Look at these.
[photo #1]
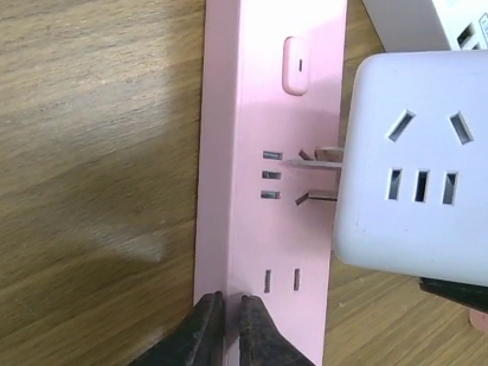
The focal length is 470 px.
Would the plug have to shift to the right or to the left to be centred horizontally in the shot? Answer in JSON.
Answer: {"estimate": "left"}
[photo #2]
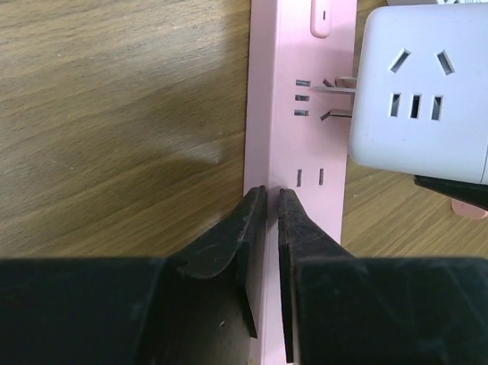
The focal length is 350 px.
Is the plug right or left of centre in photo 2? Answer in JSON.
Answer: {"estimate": "right"}
